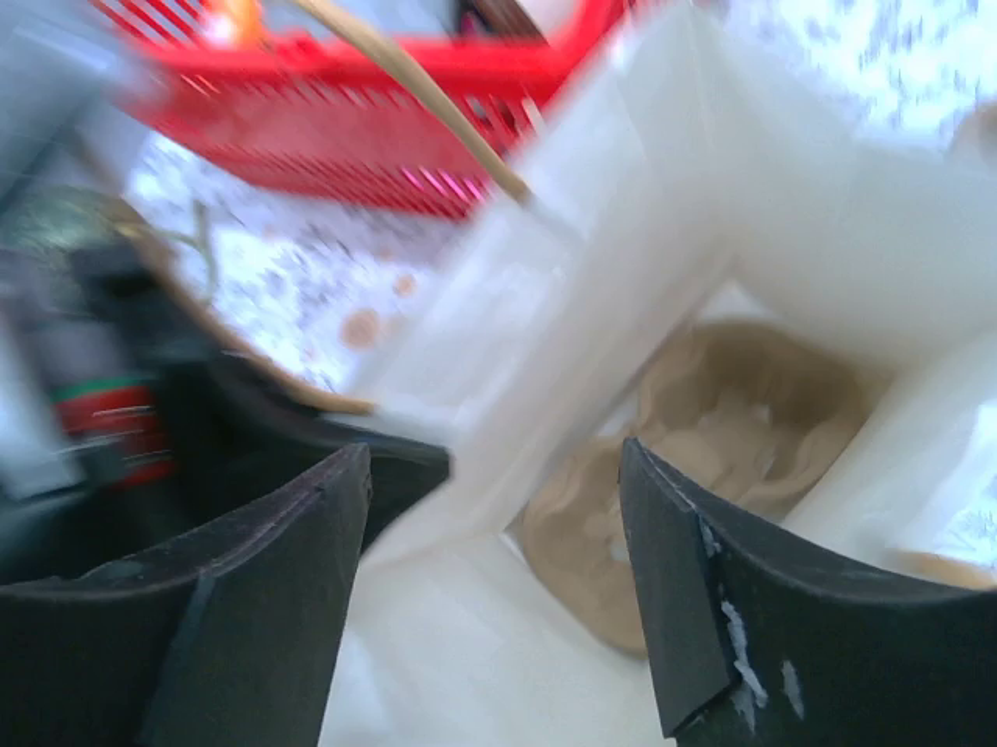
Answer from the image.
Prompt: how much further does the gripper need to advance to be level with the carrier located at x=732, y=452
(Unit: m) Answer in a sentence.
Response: The forward offset of the carrier located at x=732, y=452 from the gripper's fingertips along the gripper's axis is 0.107 m.

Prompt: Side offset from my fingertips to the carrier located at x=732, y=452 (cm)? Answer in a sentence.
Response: Seen from the wrist camera, the carrier located at x=732, y=452 is offset from the fingertips by 13.0 cm to the right.

